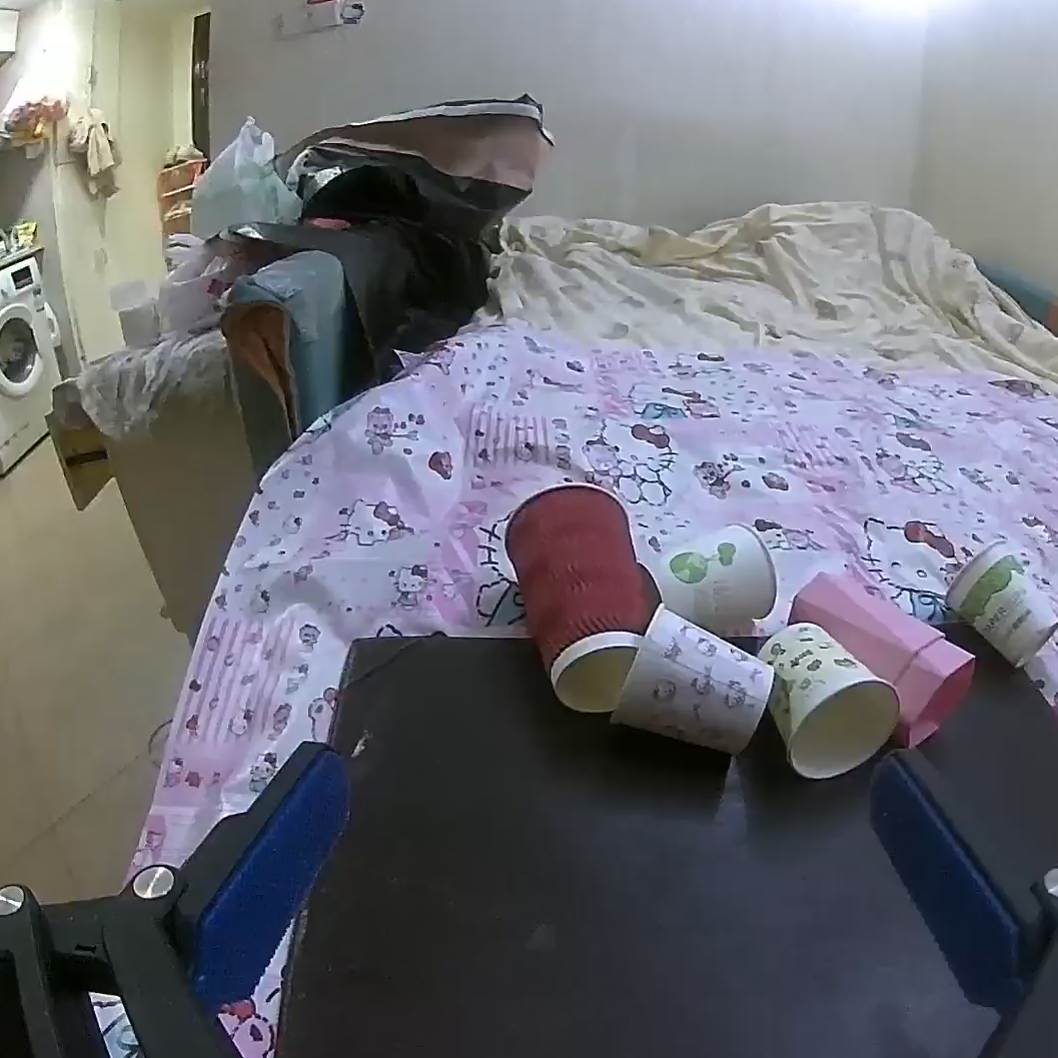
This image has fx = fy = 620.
Operator: Which is the more faraway one, the dark board or the cream blanket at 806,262?
Robot: the cream blanket
Operator: Work out whether the pink Hello Kitty sheet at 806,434 or the pink hexagonal cup at 887,649 is the more distant one.
Robot: the pink Hello Kitty sheet
Operator: How wide is the white cartoon-print cup at 696,682 from the gripper's point of view (cm)?
Robot: 7.2 centimetres
Operator: camera to the white cartoon-print cup at 696,682 distance pls
Measure in cm.
Robot: 30.6 centimetres
Operator: Depth reading at the red ribbed cup at 573,587 (cm)?
Robot: 34.5 centimetres
